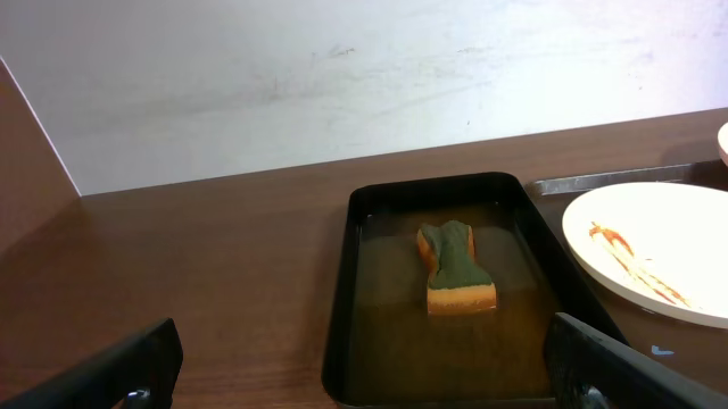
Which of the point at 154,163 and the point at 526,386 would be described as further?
the point at 154,163

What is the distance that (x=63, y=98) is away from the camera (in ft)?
1.92

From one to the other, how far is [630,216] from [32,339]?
2.039 ft

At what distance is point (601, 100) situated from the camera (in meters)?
0.57

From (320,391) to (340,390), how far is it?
19 mm

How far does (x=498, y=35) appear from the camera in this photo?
0.52 meters

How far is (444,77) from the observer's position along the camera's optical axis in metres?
0.56

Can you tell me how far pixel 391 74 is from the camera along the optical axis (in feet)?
1.82

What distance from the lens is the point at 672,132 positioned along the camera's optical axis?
1.714 ft

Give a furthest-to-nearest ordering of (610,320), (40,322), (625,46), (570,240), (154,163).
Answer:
(154,163) > (625,46) > (40,322) > (570,240) > (610,320)

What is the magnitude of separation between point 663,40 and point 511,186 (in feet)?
1.16

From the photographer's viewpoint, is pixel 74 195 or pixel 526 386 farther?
pixel 74 195

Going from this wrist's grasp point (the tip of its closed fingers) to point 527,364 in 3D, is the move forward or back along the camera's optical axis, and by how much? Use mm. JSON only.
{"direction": "forward", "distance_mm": 166}

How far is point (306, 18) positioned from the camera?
518 millimetres

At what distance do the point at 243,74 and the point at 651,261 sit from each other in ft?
1.82

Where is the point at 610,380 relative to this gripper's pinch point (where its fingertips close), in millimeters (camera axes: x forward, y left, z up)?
(-25, -48, 0)

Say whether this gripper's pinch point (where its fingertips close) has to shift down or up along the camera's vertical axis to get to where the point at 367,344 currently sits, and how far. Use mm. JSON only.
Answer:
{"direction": "down", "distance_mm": 79}

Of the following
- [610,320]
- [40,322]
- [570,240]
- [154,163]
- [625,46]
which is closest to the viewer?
[610,320]

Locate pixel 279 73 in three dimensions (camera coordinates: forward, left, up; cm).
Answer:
(55.8, 13.0, 20.1)

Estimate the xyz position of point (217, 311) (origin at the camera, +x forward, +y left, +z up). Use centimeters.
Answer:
(36.3, 14.5, -10.5)

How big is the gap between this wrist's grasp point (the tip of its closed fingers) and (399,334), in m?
0.22

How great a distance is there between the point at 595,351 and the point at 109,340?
41.7 centimetres

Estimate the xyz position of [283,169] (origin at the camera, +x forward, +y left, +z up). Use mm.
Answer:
(638, 140, 62)

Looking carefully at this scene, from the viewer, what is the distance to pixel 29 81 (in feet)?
1.89

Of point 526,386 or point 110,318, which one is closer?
point 526,386

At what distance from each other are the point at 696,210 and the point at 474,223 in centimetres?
21.2

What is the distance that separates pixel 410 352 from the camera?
0.29 meters
